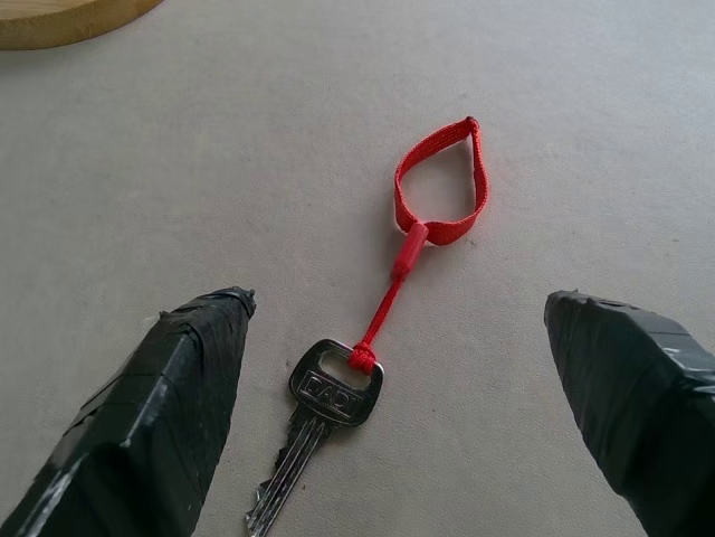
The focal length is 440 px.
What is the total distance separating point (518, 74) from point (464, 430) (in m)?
0.15

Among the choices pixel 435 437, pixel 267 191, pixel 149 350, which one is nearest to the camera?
pixel 149 350

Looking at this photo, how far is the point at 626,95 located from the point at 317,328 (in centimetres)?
15.8

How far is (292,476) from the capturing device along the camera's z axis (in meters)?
0.12

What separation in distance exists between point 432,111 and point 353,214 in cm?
5.7

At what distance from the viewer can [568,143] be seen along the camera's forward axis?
0.17 meters

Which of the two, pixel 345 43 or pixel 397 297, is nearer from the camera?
pixel 397 297

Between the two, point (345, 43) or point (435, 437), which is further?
point (345, 43)

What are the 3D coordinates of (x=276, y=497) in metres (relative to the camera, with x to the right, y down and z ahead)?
(-0.020, 0.060, 0.114)

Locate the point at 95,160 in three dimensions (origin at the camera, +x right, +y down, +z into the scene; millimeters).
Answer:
(-95, -40, 162)

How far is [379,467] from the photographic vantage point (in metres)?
0.12

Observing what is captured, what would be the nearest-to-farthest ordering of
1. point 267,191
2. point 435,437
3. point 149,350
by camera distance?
point 149,350 → point 435,437 → point 267,191

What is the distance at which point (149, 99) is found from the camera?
176mm

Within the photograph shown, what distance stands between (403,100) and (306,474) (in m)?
0.14

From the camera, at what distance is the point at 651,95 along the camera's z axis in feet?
0.58

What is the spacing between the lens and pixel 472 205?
15.6 cm

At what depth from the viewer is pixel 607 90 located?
7.05 inches

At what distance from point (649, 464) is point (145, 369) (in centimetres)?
7.7

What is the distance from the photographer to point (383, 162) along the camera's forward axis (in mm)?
163

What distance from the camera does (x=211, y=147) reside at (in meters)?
0.17

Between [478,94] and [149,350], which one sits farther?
[478,94]

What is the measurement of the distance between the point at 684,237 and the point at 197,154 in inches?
6.90

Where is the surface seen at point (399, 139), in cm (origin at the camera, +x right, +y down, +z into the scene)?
(1.8, -5.0, 16.8)
